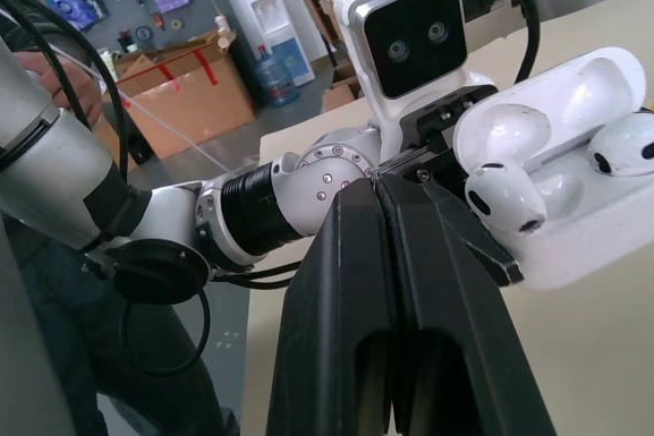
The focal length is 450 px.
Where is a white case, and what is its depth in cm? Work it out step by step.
Position in the image: (541, 122)
Endpoints: (536, 76), (625, 255)
Size in pixels = sqrt((625 - 536)^2 + (255 - 76)^2) = 200 px
True size: about 4.7 cm
Distance from the camera = focal length * true size / size in pixels = 450 * 4.7 / 200 = 10.6 cm
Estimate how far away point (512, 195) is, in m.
0.10
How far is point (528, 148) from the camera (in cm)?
10.8
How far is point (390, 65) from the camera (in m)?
0.18
